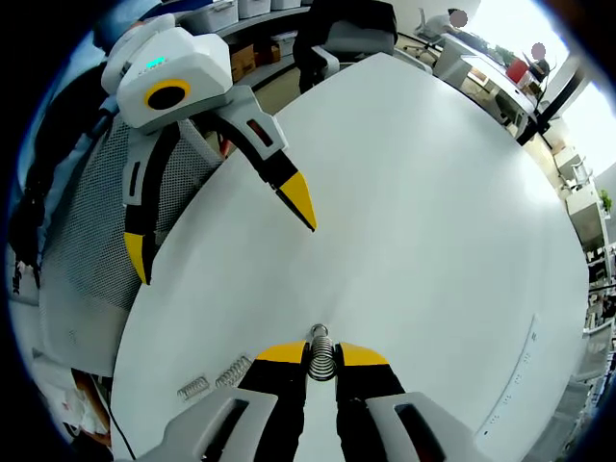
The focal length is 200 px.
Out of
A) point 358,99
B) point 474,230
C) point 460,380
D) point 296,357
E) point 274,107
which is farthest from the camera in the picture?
point 274,107

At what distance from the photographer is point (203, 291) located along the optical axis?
20.0 centimetres

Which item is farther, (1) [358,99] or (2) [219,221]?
(1) [358,99]

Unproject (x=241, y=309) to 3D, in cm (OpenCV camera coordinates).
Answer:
(-7.9, 6.8, 19.7)

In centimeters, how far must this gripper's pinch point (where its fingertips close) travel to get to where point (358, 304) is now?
8.6

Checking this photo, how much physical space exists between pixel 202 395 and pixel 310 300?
0.18 m

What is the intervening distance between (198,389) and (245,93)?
288mm

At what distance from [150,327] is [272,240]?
205 millimetres

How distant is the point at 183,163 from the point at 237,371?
0.860 feet

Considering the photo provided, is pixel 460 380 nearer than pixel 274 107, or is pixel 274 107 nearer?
pixel 460 380

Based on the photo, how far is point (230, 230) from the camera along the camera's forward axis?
8.55 inches

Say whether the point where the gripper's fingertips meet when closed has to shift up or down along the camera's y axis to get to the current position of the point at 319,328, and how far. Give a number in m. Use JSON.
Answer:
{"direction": "down", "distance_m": 0.022}

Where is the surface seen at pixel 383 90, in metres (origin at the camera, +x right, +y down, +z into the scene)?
(0.128, -0.296, 0.294)

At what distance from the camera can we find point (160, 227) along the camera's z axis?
23.0cm

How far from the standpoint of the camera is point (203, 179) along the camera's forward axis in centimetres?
24.3

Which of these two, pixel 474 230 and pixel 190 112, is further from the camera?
pixel 474 230

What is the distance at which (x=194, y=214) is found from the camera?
0.724 ft

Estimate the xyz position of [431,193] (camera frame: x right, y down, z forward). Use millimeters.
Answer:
(155, -69, 238)

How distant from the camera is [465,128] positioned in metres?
0.29

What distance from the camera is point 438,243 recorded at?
22.1cm

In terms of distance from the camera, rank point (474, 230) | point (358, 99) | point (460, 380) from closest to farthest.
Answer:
1. point (460, 380)
2. point (474, 230)
3. point (358, 99)

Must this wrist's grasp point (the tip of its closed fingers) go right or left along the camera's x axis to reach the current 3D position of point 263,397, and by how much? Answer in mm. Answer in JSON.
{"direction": "left", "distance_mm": 21}

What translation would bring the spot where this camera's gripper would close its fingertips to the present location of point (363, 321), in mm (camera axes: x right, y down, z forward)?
(44, 18, 73)

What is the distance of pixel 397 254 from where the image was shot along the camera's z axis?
0.22 m

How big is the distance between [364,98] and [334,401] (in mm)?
444

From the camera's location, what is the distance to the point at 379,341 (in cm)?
19.3

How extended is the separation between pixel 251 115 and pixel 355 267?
171 mm
